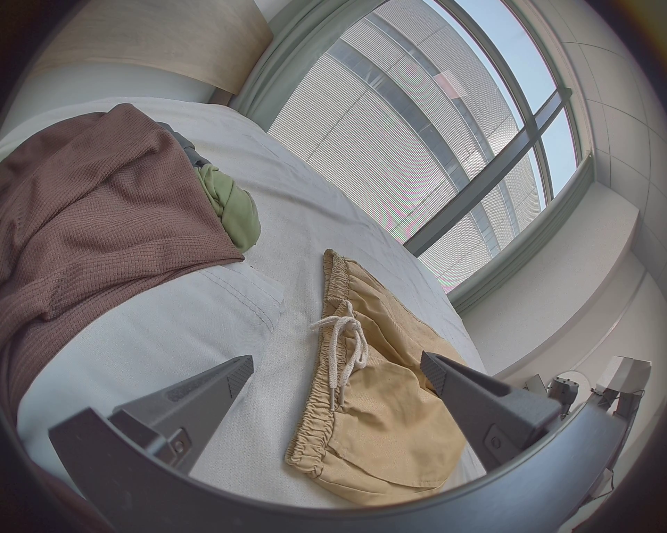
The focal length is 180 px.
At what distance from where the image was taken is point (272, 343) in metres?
0.156

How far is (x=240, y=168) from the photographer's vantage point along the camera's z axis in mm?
318

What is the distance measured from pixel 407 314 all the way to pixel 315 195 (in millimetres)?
439

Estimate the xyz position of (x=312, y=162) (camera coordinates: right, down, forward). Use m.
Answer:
(-0.128, -0.655, 1.012)

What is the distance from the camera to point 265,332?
5.58 inches

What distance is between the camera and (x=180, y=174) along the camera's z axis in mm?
129

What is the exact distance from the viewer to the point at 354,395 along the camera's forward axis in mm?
157

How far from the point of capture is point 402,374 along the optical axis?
0.657 feet

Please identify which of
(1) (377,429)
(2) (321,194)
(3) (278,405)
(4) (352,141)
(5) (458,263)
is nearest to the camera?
(3) (278,405)

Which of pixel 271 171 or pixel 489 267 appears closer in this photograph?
pixel 271 171

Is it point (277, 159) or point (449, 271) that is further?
point (449, 271)

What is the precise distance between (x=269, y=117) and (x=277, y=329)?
43.85 inches

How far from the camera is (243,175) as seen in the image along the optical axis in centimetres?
30.6

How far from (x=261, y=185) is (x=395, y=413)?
0.433 meters

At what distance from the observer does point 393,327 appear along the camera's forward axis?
235mm

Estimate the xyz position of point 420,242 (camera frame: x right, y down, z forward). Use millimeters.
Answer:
(672, -193, 1294)

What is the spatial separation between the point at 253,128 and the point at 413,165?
956 mm

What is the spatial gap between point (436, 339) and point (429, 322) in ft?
0.292

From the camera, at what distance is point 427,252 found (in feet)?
4.549

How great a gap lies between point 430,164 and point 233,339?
1363 millimetres

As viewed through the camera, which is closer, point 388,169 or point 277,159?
point 277,159

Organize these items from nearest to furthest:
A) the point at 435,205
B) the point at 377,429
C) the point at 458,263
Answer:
the point at 377,429 → the point at 435,205 → the point at 458,263

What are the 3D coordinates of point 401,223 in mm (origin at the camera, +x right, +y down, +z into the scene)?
(514, -329, 1274)
